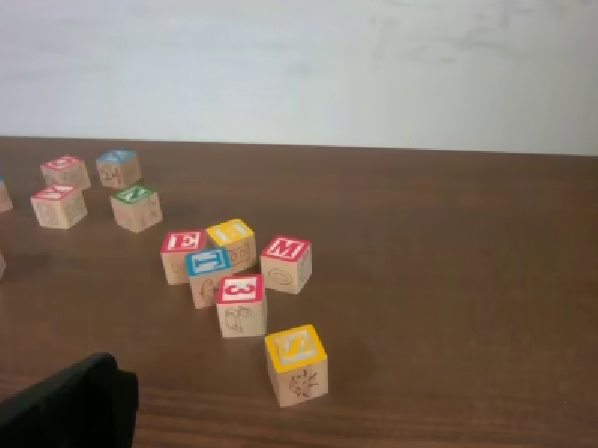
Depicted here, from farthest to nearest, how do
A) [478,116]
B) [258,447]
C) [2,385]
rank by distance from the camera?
[478,116], [2,385], [258,447]

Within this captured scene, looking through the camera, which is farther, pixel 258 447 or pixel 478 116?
pixel 478 116

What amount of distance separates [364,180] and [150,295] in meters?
0.264

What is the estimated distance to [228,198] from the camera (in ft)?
1.701

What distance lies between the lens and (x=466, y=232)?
44.5 centimetres

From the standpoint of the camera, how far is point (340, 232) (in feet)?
1.492

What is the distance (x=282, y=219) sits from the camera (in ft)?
1.568

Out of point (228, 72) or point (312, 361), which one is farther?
point (228, 72)

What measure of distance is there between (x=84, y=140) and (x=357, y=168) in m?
0.364

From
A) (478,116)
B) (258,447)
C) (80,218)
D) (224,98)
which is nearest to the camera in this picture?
(258,447)

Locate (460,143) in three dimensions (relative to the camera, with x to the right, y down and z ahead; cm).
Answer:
(20.9, -10.4, 60.3)

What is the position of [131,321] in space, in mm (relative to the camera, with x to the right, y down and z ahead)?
(-118, 69, 367)

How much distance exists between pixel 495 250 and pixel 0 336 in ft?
1.264

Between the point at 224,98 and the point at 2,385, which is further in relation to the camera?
the point at 224,98

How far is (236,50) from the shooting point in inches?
22.95

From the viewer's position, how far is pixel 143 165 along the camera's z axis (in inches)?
23.44

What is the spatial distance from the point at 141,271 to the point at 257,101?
0.937ft

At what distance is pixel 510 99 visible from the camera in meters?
0.563

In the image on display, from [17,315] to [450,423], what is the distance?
31.3cm

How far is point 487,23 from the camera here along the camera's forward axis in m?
0.520

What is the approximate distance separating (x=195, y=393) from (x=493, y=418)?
0.588ft

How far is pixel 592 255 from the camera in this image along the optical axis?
0.406 m

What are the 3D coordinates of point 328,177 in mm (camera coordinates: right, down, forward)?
(35, -53, 552)
